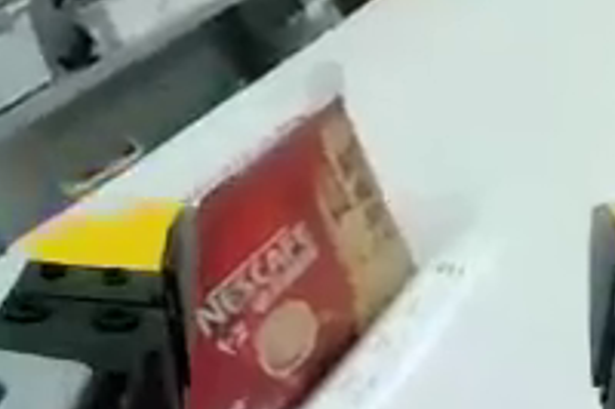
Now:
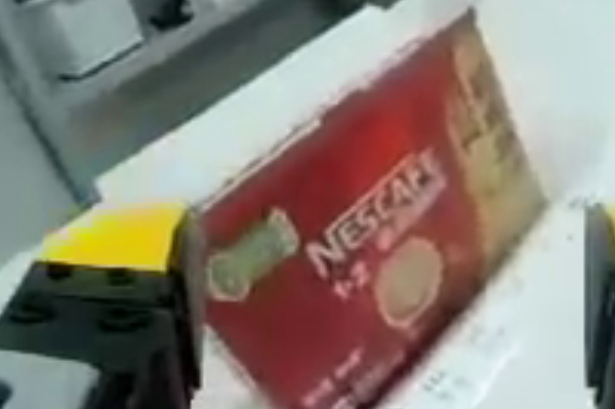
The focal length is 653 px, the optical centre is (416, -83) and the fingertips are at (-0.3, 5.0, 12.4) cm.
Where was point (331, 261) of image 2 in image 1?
[213, 322]
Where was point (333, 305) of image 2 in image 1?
[219, 358]
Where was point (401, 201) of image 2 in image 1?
[276, 268]
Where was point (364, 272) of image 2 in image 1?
[244, 330]
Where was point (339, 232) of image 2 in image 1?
[221, 296]
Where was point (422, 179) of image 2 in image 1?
[296, 249]
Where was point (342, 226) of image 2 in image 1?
[223, 291]
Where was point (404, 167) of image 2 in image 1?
[279, 239]
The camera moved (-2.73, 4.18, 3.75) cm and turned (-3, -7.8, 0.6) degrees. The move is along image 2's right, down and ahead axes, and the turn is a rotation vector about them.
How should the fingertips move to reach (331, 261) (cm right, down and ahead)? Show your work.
Same point in image 1: (213, 322)
Lens distortion: too large to triangulate
Depth by eye ≈ 29.8 cm
Right of the camera ≈ -4.4 cm
Down from the camera ≈ 17.6 cm
From the fingertips = (right, down, depth) − fingertips = (-4.4, 17.6, 29.8) − (-0.3, 5.0, 12.4) = (-4.1, 12.6, 17.4) cm
Would the fingertips close on that exact spot? no
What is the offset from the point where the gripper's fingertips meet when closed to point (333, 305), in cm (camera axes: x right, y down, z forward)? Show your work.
Same point in image 1: (219, 358)
Lens distortion: too large to triangulate
Depth by eye ≈ 29.3 cm
Right of the camera ≈ -4.3 cm
Down from the camera ≈ 20.1 cm
From the fingertips = (right, down, depth) − fingertips = (-4.3, 20.1, 29.3) − (-0.3, 5.0, 12.4) = (-4.0, 15.1, 16.9) cm
Would the fingertips close on that exact spot? no
